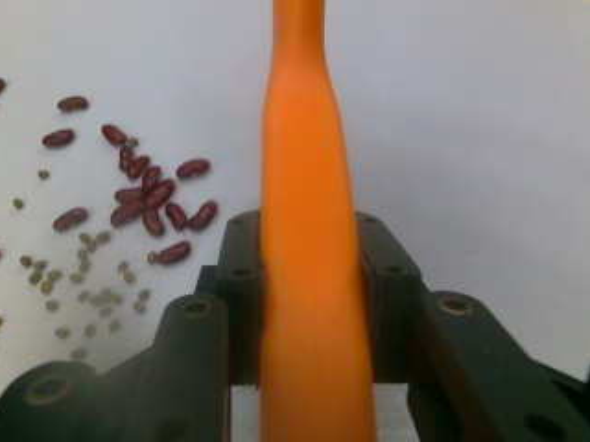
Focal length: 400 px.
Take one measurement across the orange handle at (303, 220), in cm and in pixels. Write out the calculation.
Actual size ≈ 2.0 cm
Edges: (262, 222), (355, 219)
Size in the image = √((355 - 262)² + (222 - 219)²) = 93 px
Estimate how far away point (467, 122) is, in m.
0.191
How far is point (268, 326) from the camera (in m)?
0.079
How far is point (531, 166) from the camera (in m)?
0.177
